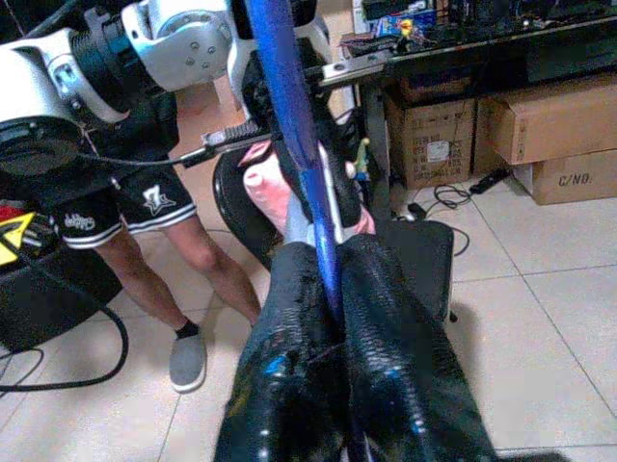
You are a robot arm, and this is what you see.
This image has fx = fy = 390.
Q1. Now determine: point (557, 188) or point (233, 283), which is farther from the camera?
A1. point (557, 188)

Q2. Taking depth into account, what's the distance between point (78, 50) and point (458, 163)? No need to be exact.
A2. 167 cm

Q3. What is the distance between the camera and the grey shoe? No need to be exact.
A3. 116 cm

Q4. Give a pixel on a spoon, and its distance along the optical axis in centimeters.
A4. spoon not found

